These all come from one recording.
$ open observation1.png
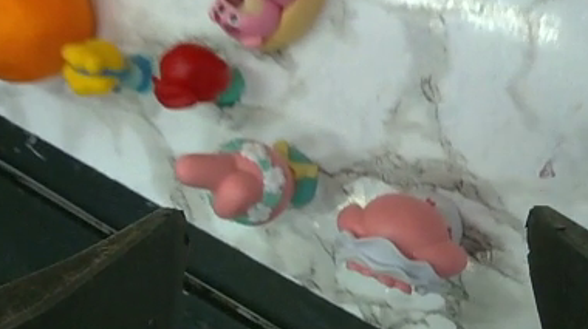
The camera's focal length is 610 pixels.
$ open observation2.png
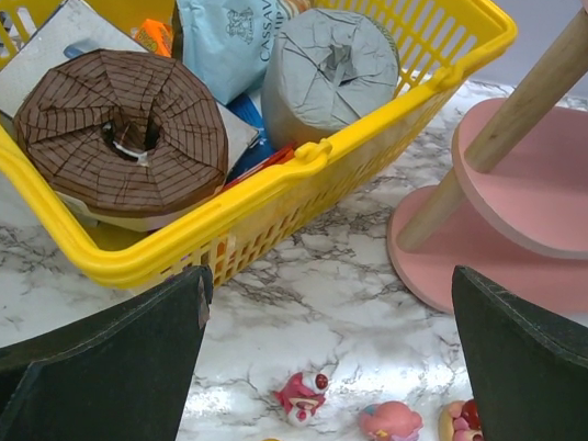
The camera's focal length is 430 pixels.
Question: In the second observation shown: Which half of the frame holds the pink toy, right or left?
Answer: right

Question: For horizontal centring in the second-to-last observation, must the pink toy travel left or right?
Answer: left

